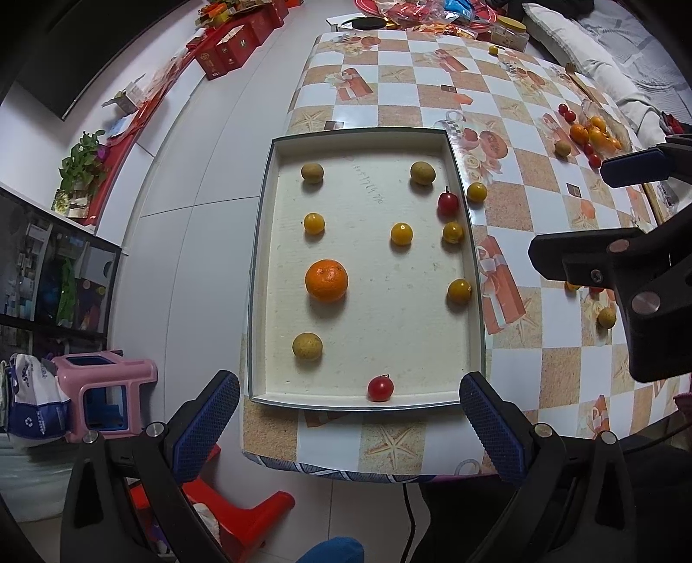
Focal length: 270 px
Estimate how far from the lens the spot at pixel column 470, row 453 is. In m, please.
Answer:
0.215 m
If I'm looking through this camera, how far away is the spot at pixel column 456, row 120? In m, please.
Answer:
0.296 m
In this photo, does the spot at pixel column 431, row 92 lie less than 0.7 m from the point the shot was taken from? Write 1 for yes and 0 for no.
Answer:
1
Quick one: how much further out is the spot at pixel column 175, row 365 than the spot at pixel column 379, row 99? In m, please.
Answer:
0.575 m
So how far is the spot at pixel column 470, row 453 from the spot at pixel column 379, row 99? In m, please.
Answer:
0.470 m
